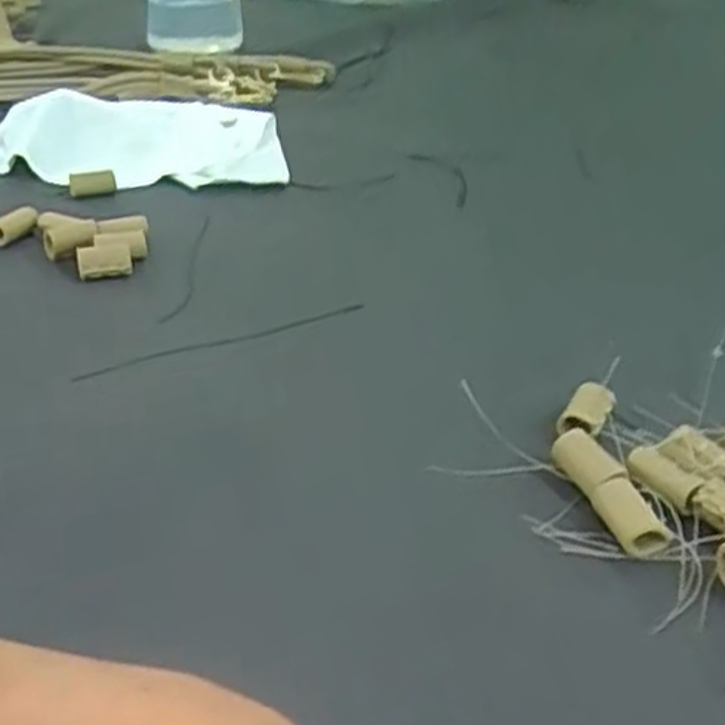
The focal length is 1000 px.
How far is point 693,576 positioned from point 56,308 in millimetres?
239

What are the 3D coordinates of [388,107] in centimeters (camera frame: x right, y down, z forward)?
(1.7, -16.4, 63.8)

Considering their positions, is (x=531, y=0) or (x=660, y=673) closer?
(x=660, y=673)

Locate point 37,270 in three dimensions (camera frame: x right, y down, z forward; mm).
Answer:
(-127, -36, 385)

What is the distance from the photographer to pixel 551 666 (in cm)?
21.9

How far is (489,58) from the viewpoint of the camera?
0.751m

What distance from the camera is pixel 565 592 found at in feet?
0.796

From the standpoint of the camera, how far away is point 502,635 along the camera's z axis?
0.739 feet

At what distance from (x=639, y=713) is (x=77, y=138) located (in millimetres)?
385

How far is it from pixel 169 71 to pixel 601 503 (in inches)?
16.08

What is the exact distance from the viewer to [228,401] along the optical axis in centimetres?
34.9

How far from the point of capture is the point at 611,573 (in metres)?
0.252

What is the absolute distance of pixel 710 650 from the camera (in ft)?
0.756

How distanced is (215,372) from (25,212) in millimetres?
131

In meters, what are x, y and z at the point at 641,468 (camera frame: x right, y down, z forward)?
(0.076, 0.029, 0.275)

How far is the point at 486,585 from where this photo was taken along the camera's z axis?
0.238 metres

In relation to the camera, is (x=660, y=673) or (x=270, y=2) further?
(x=270, y=2)

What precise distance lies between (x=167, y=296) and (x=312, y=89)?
28.5cm

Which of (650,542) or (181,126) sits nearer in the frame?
(650,542)

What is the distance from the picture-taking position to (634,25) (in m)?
0.795

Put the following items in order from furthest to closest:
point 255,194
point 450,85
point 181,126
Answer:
point 450,85, point 181,126, point 255,194

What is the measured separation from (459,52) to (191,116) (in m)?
0.284

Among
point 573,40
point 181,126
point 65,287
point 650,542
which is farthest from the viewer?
point 573,40
